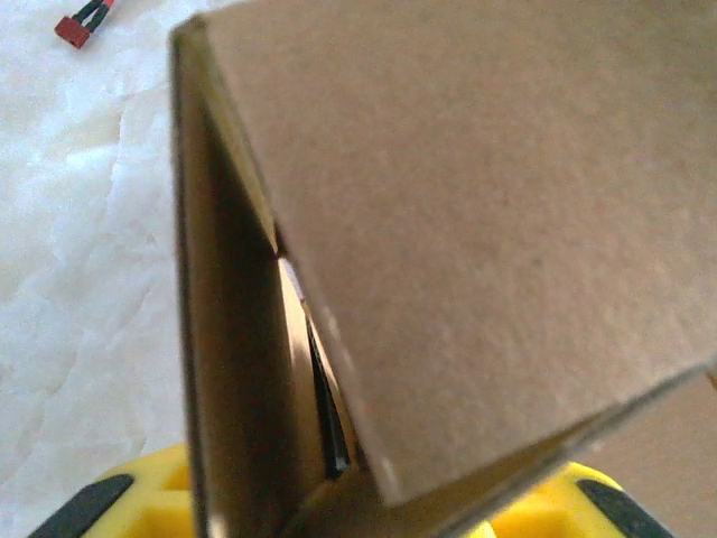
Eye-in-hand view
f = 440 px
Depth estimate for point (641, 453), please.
0.166 m.
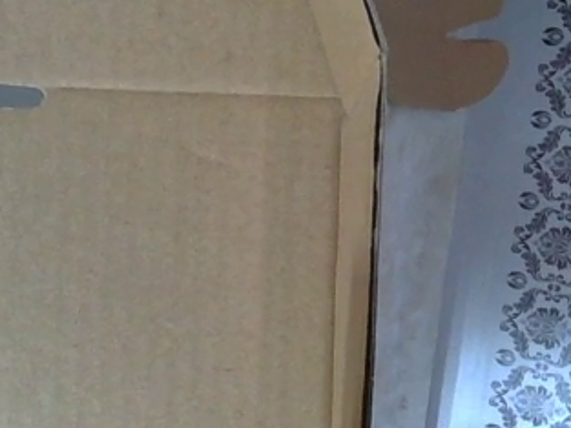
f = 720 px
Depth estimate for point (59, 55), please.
0.150 m.
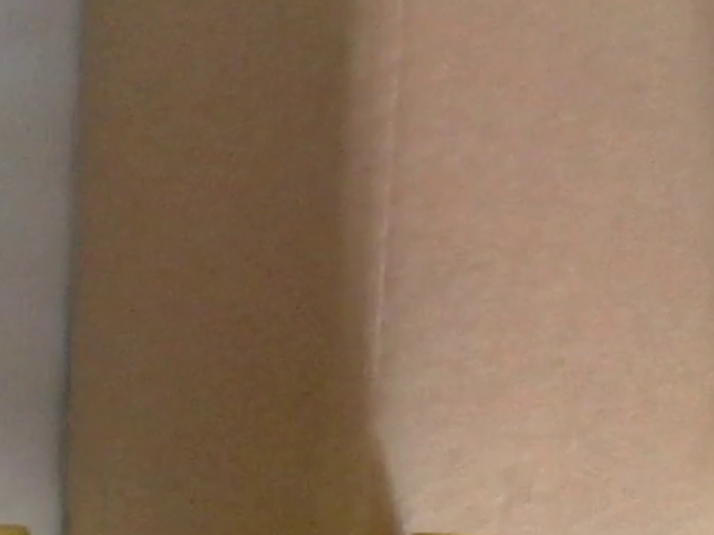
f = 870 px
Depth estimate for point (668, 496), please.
0.141 m.
